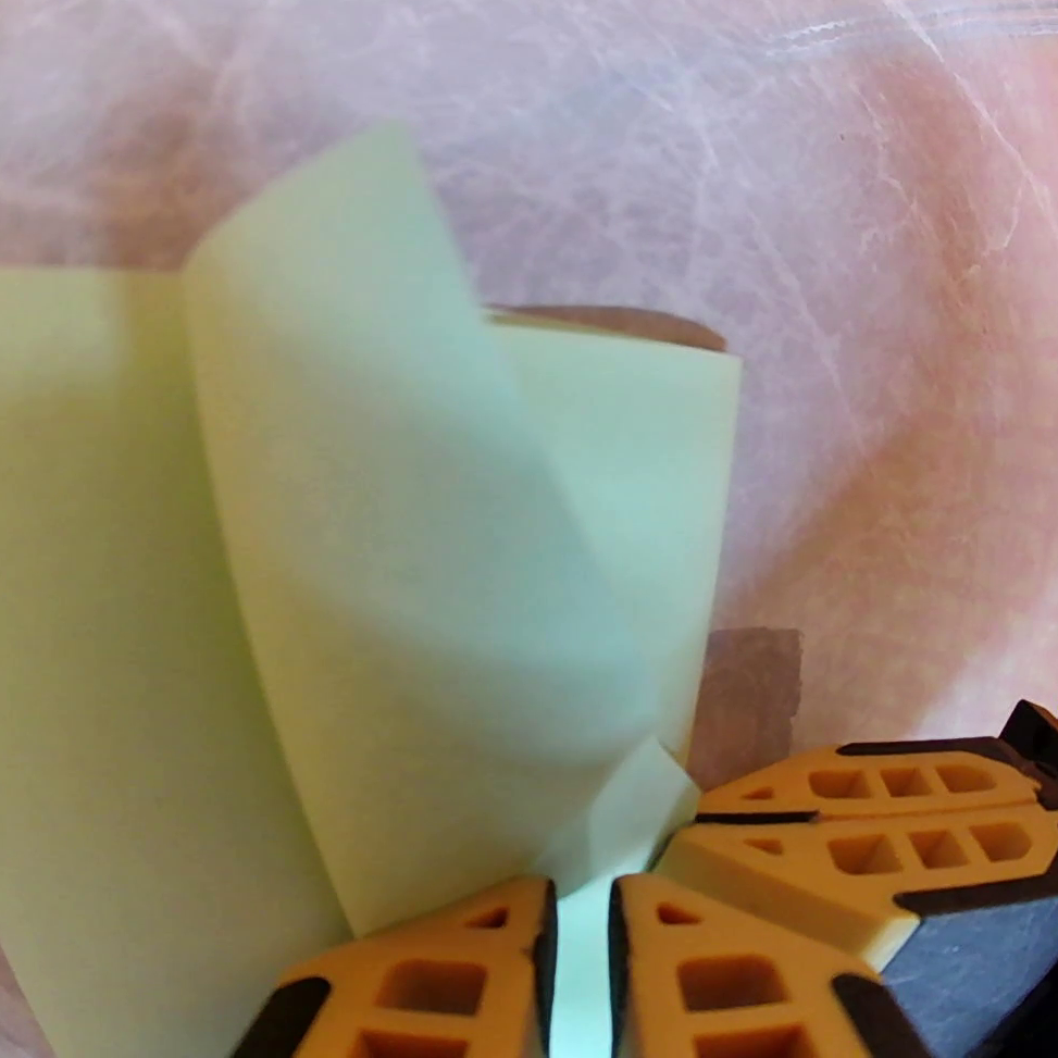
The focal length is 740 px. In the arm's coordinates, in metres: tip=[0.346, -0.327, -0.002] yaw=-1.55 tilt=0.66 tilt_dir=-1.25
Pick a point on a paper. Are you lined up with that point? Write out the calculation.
Paper: at (140, 847)
Going straight down, the gripper lands at: (499, 847)
Error right in the picture ~ -0.046 m
Error up in the picture ~ 0.024 m
Picture right, in the arm's axes = (cos(yaw), sin(yaw)) = (cos(-1.55), sin(-1.55)) = (0.021, -1.000)
Picture up, in the arm's axes = (-sin(yaw), cos(yaw)) = (1.000, 0.021)
Move = error right * picture right + error up * picture up = -0.046 * (0.021, -1.000) + 0.024 * (1.000, 0.021) = (0.023, 0.047) m
New position = tip + move = (0.346, -0.327) + (0.023, 0.047) = (0.369, -0.280) m
Length of the move = sqrt(0.023**2 + 0.047**2) = 0.052 m
Lined up (within 0.02 m)? 0.052 >= 0.02, so no
